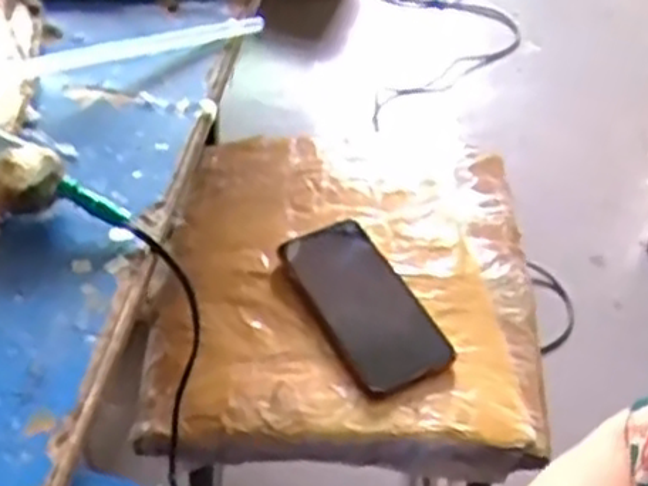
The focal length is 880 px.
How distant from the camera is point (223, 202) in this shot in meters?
0.806

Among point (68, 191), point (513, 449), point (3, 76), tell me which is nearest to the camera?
point (68, 191)

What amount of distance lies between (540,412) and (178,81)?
36.5 cm

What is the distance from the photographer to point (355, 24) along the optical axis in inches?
73.68

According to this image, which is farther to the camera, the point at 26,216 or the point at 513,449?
the point at 513,449

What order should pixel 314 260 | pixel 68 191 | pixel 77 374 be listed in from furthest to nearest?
pixel 314 260 → pixel 68 191 → pixel 77 374

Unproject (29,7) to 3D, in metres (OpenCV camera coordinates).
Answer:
(-0.201, -0.160, 0.602)

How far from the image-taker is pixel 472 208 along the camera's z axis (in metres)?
0.800

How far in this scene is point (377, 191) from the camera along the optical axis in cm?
82.5

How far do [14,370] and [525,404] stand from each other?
403 millimetres

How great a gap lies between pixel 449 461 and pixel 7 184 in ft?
1.241

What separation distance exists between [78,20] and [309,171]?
0.283m

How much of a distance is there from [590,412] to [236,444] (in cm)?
77.8

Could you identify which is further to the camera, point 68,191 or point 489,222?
point 489,222

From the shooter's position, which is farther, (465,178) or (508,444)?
(465,178)

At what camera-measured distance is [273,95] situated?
5.846 feet

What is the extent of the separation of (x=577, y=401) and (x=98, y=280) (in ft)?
3.250

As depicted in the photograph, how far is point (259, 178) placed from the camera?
0.828 m

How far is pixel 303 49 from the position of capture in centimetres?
175.7

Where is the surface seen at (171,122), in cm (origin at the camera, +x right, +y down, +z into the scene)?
(-9.3, -7.3, 53.7)

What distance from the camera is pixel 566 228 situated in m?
1.528

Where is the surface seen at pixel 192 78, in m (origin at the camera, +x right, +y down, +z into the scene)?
(-0.085, -0.106, 0.568)

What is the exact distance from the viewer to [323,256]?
2.456 feet
